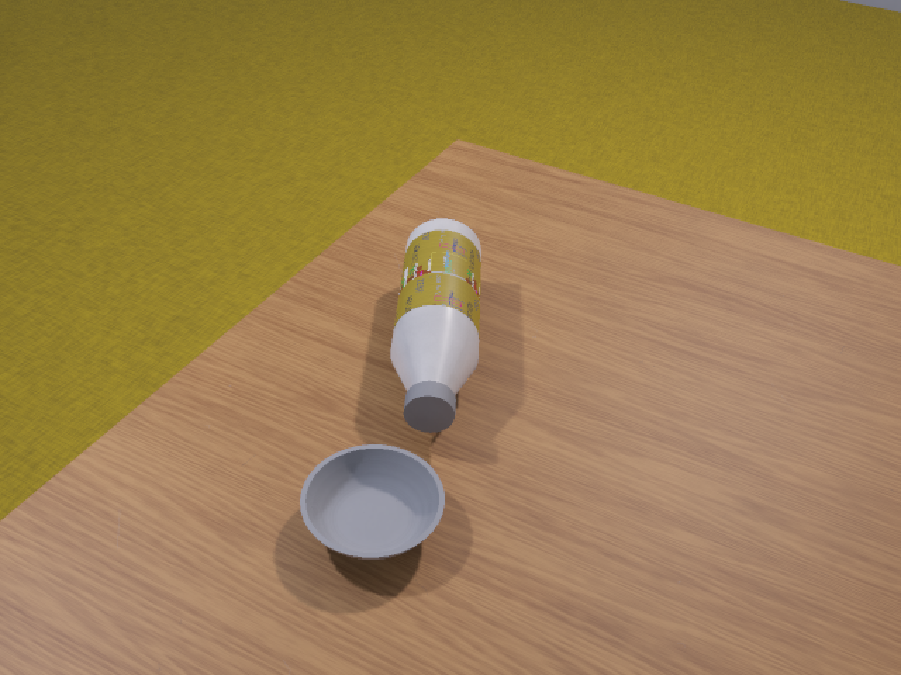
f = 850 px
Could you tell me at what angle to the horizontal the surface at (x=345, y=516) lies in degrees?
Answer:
0
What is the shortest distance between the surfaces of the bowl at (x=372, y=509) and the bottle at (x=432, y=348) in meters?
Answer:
0.021
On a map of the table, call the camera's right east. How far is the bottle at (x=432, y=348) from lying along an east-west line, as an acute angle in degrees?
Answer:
88
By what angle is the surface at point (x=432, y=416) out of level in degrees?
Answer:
90
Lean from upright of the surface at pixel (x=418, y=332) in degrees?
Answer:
57
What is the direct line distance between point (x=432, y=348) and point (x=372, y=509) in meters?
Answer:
0.103
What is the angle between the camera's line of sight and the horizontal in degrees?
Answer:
39
